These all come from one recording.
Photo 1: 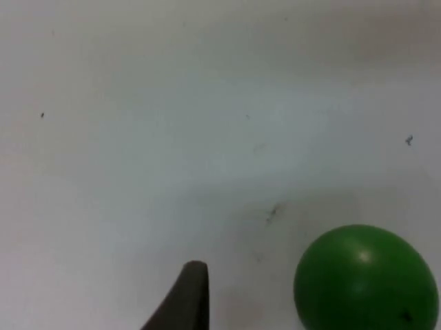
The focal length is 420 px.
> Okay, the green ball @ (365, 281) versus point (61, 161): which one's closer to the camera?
The green ball @ (365, 281) sits closer.
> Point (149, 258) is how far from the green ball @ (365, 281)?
I get 2.9 inches.
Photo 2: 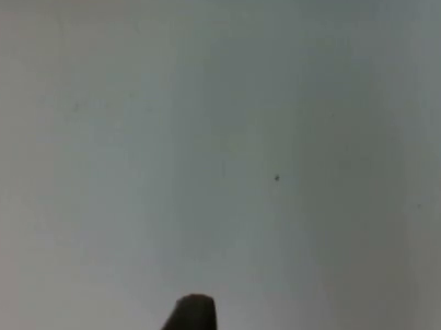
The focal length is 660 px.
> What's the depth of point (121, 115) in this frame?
Approximately 14.0 inches.
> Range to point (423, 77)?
Its depth is about 13.8 inches.
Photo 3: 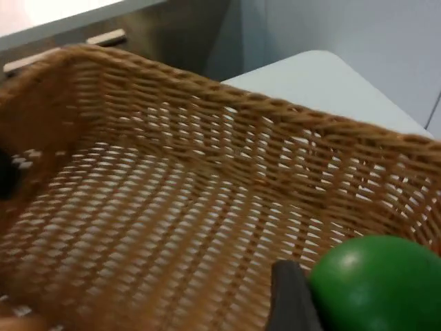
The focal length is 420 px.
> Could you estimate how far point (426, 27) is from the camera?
I'd say 18.0 inches.
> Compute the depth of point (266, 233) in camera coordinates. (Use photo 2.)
That's 13.4 inches.
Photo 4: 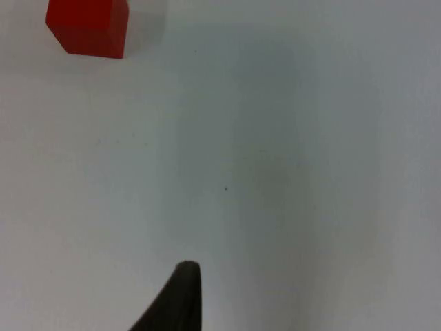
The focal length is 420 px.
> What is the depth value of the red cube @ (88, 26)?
That's 12.5 inches.
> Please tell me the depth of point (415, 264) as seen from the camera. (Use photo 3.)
4.3 inches or so.
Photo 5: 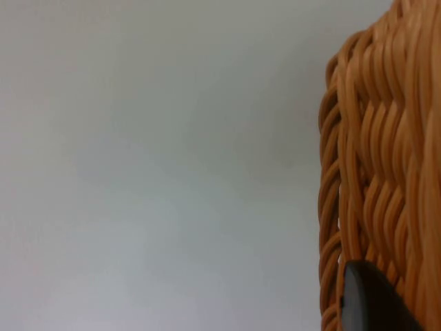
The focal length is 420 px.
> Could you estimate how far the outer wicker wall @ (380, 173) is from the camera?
It's 5.4 inches away.
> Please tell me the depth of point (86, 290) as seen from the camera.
10.6 inches or so.
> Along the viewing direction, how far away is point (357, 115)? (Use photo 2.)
I'd say 13.8 inches.
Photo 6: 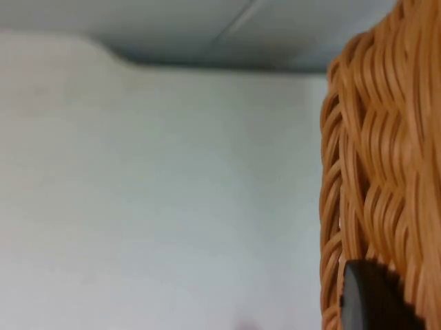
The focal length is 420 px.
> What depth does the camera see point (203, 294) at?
Roughly 16.3 inches from the viewpoint.
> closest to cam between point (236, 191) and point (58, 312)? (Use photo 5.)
Point (58, 312) is closer.
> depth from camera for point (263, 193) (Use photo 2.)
The depth is 13.6 inches.
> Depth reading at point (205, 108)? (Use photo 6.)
Its depth is about 18.0 inches.
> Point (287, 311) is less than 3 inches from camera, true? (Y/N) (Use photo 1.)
N
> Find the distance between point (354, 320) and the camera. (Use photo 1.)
That's 4.8 inches.
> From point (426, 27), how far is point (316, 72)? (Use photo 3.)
Just about 6.9 inches.
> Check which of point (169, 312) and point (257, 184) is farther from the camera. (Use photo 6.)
It's point (257, 184).
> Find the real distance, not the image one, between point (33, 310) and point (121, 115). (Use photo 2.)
Just about 4.3 inches.
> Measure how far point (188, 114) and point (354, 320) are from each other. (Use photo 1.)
About 3.5 inches.
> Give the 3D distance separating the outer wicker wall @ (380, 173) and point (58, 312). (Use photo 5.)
I'd say 8.4 inches.
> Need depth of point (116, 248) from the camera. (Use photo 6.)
Close to 15.2 inches.
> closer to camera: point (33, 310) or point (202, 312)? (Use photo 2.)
Point (202, 312) is closer.
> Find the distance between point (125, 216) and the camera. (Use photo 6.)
Somewhere near 15.6 inches.
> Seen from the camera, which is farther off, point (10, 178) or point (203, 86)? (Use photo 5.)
Farther: point (203, 86)
